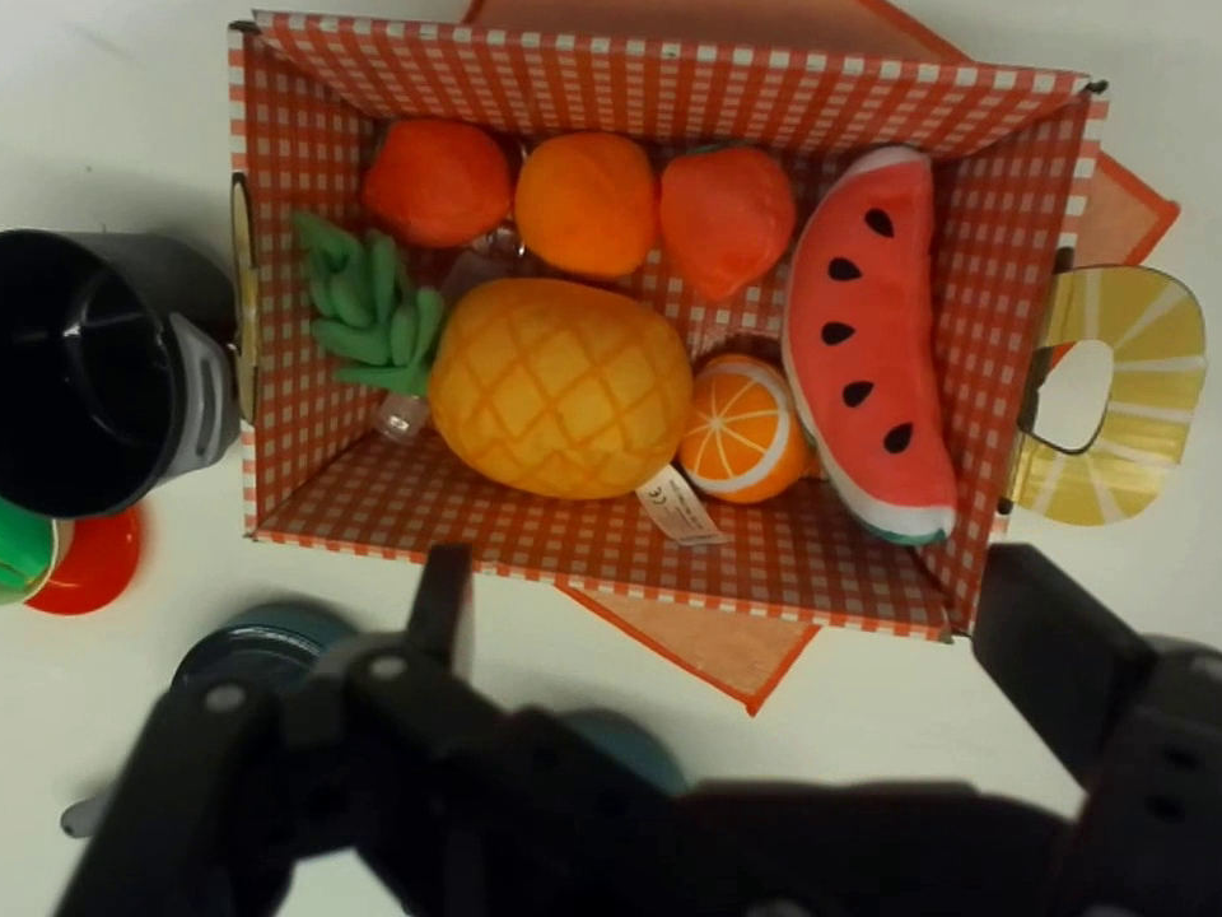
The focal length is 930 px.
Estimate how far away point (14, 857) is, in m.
0.56
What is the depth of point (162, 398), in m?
0.44
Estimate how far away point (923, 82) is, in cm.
27.1
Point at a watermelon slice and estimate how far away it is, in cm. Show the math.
Position in the image: (872, 343)
Edge pixels: (850, 166), (878, 536)
Size in the image = sqrt((878 - 850)**2 + (536 - 166)**2) = 371 px
True size ~ 13.1 cm
Depth = focal length * true size / size in the image = 930 * 13.1 / 371 = 32.8 cm
